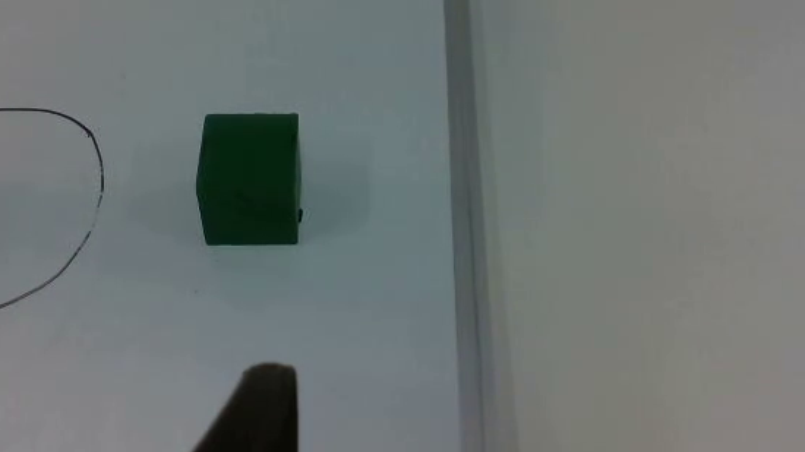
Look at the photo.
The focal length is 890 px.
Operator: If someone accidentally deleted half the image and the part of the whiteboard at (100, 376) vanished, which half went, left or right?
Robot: left
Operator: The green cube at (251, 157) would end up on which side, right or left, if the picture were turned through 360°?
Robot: left
